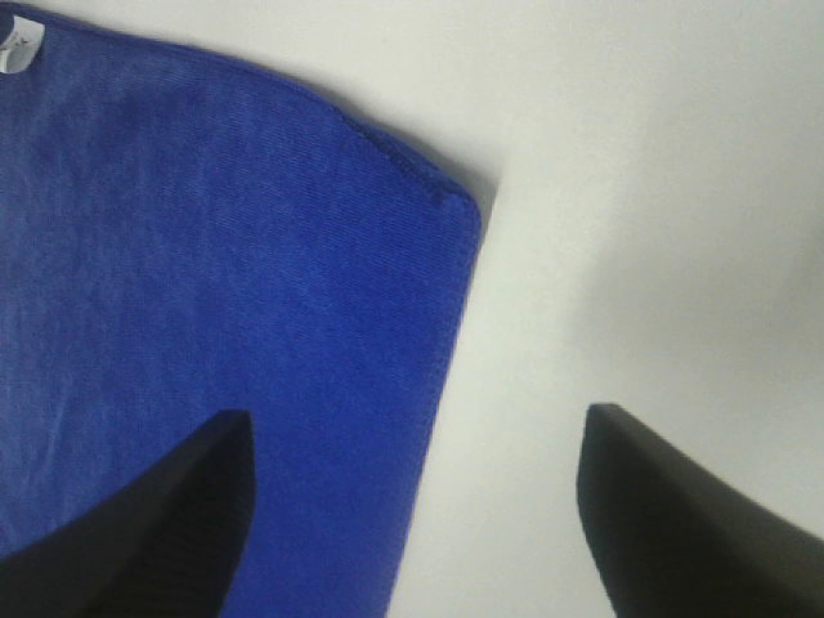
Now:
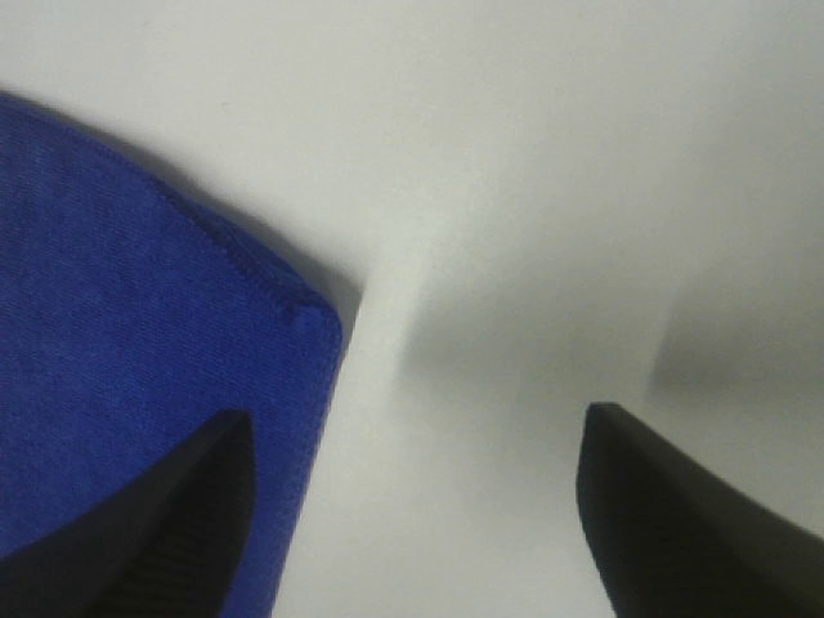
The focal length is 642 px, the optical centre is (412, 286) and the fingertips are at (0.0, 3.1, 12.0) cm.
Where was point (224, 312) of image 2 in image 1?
[386, 212]
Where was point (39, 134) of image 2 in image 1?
[244, 82]
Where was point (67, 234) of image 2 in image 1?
[267, 160]
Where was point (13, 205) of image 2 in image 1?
[227, 141]
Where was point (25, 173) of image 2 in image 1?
[234, 114]
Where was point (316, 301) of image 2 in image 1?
[458, 191]
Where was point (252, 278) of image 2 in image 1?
[409, 175]
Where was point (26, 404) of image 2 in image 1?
[239, 297]
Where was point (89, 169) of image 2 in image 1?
[282, 106]
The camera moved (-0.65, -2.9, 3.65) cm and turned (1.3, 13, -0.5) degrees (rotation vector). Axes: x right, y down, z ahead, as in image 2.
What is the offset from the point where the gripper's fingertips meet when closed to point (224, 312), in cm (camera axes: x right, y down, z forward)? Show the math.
In image 1: (386, 212)
Lens distortion: small
Corrected for the turn = (386, 212) rotated by (-1.3, -13, 0.5) degrees = (237, 224)
Parallax in y = 224 - 312 = -88 px
Pixels from centre = 224 - 286 = -62 px
Depth = (focal length × move down - pixels from centre × move ahead) / parallax = (642 × (-2.9) - (-62) × 3.65) / (-88) = (-1861.8 - (-226.3)) / (-88) = -1635.5 / (-88) = 18.6 cm
Right of the camera = (x - centre x) × depth / focal length = (224 - 412) × 18.6 / 642 = -5.4 cm
Down from the camera = (y - centre y) × depth / focal length = (312 - 286) × 18.6 / 642 = 0.8 cm
Offset = (right, down, depth) - fingertips = (-5.4, 0.8, 18.6) - (0.0, 3.1, 12.0) = (-5.4, -2.3, 6.6) cm
Would the fingertips close on that exact spot? no
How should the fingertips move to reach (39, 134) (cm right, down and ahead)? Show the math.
In image 1: (244, 82)
Lens distortion: small
Corrected for the turn = (244, 82) rotated by (-1.3, -13, 0.5) degrees = (79, 78)
Parallax in y = 78 - 134 = -56 px
Pixels from centre = 78 - 286 = -208 px
Depth = (focal length × move down - pixels from centre × move ahead) / parallax = (642 × (-2.9) - (-208) × 3.65) / (-56) = (-1861.8 - (-759.2)) / (-56) = -1102.6 / (-56) = 19.7 cm
Right of the camera ≈ -11.3 cm
Down from the camera ≈ -4.6 cm
Offset = (right, down, depth) - fingertips = (-11.3, -4.6, 19.7) - (0.0, 3.1, 12.0) = (-11.3, -7.7, 7.7) cm
Would the fingertips close on that exact spot? no
